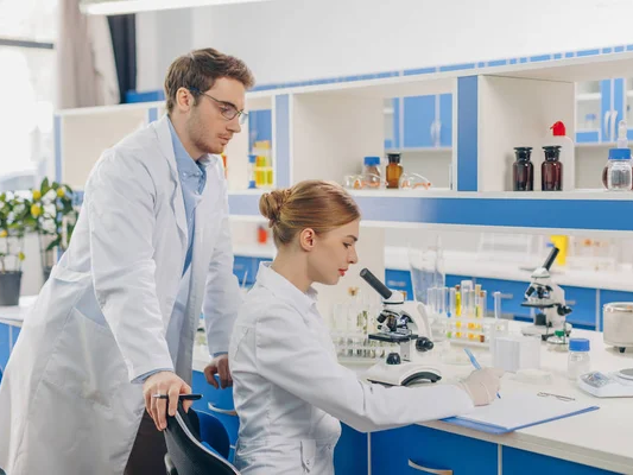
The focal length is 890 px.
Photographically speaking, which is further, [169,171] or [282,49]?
[282,49]

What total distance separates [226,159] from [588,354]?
1.75m

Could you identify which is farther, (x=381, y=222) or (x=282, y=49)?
(x=282, y=49)

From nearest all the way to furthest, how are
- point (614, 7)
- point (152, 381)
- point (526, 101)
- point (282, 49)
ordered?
point (152, 381) → point (526, 101) → point (614, 7) → point (282, 49)

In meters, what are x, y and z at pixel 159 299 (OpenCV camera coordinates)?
(-0.39, 0.16, 2.25)

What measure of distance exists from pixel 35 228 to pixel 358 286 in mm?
1549

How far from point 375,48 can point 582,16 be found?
1340mm

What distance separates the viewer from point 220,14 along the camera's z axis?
6.35m

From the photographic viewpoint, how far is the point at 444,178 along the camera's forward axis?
5.68 meters

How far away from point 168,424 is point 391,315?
3.01 feet

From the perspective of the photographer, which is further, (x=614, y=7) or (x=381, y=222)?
(x=614, y=7)

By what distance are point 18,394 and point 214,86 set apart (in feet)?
3.21

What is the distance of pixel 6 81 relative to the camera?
19.7 feet

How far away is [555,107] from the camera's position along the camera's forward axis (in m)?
2.82

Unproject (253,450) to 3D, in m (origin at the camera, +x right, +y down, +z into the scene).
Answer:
(-0.13, 0.46, 1.91)

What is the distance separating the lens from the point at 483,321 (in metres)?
2.92

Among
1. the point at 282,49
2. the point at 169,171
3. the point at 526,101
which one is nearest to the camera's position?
the point at 169,171

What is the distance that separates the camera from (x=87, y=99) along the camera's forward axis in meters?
5.42

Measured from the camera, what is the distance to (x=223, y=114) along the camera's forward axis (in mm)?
2230

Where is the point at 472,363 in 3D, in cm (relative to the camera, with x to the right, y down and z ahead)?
(44, 36, 254)

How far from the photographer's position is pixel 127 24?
20.3 ft

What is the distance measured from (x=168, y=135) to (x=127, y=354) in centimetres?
60

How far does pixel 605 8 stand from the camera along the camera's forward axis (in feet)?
15.4
